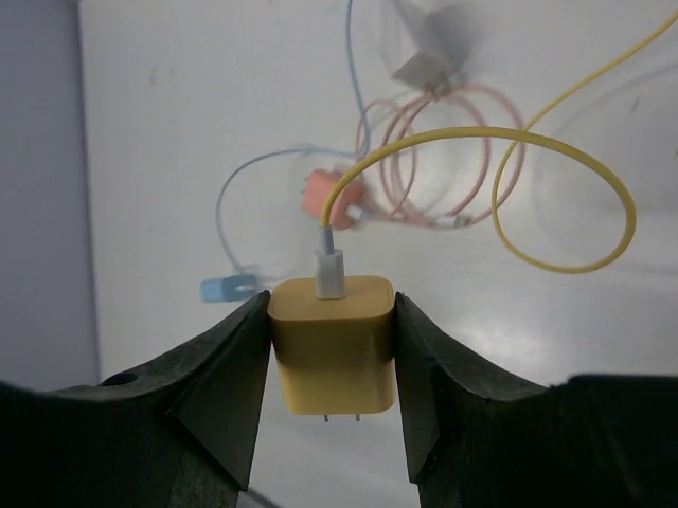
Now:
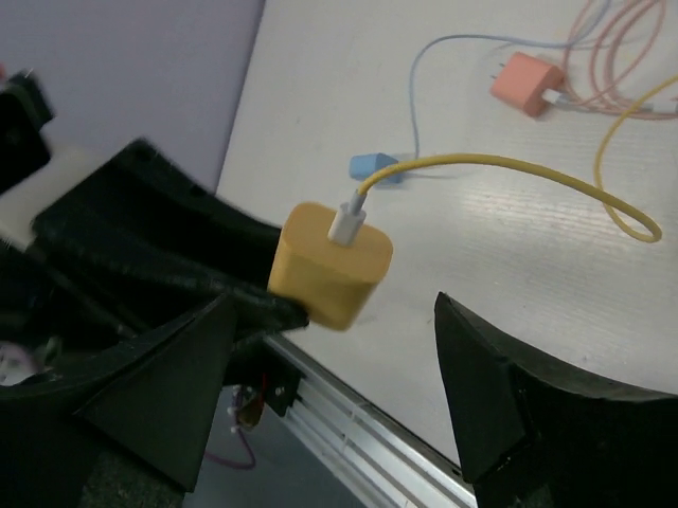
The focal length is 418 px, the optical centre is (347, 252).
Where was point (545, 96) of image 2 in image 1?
[349, 212]
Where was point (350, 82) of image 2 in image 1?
[183, 192]
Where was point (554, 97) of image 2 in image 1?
[357, 213]
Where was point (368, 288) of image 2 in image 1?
moved
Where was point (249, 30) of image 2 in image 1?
[73, 136]
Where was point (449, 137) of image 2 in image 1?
[286, 249]
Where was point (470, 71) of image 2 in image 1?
[285, 181]
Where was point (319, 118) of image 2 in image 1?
[167, 230]
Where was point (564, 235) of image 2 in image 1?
hidden
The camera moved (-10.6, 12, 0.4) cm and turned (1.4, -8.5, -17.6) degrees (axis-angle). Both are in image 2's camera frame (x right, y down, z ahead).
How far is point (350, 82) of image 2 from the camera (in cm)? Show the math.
Same point in image 1: (183, 192)
Lens distortion: small
Corrected for the turn = (183, 192) rotated by (-1.4, 8.5, 17.6) degrees = (273, 169)
Disparity in y = 169 - 82 = 87 px
Pixels from centre = 169 - 252 = -83 px
Depth = (focal length · move down - pixels from centre · move ahead) / disparity = (418 · 12 - (-83) · 0.4) / 87 = (5016 - (-33.2)) / 87 = 5049.2 / 87 = 58.0 cm
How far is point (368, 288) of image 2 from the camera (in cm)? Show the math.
Same point in image 1: it moved, so can't triangulate
Estimated depth ≈ 15.6 cm
